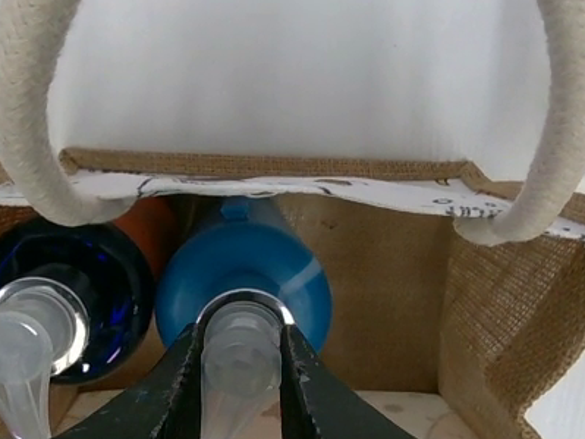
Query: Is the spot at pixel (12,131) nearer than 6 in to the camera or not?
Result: Yes.
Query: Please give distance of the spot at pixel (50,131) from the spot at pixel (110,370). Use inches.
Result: 6.6
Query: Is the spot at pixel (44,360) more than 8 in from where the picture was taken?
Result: No.
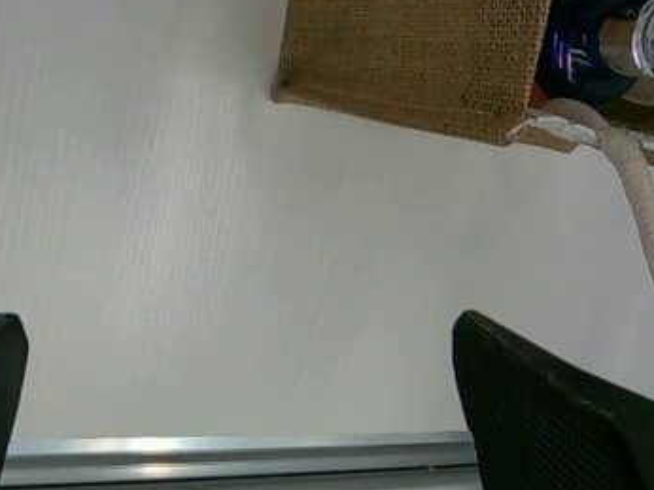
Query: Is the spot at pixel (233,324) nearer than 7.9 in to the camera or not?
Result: No.
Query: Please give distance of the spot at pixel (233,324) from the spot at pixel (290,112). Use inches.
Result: 4.6
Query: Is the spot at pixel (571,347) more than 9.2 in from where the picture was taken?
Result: Yes.
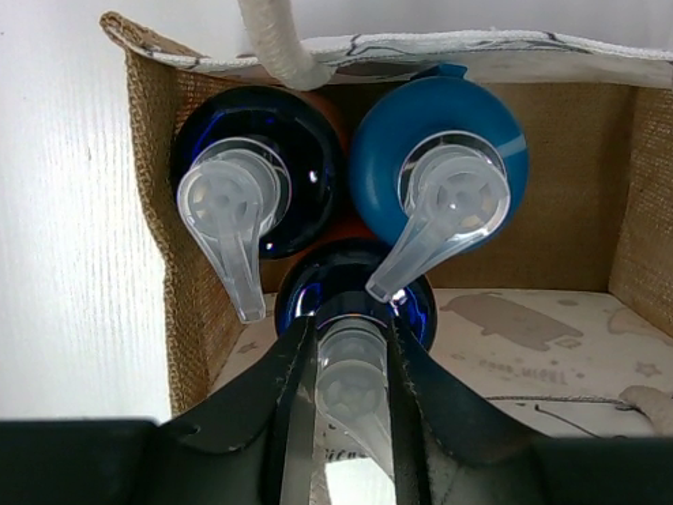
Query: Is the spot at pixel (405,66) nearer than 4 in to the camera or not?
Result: No.
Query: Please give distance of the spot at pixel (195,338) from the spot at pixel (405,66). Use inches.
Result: 4.4
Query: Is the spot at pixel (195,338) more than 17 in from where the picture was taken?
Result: No.
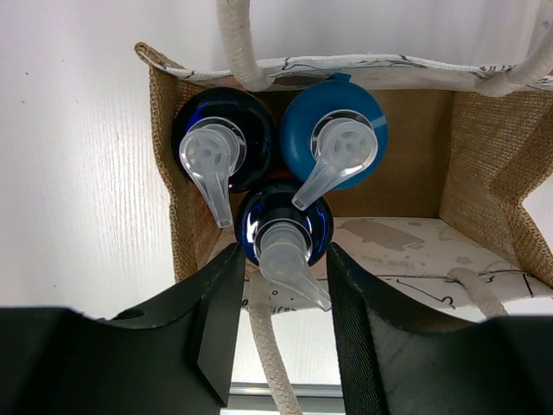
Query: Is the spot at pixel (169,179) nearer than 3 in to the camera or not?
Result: No.
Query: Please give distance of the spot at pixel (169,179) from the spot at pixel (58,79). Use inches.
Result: 8.6
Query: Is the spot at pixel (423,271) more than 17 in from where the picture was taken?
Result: No.
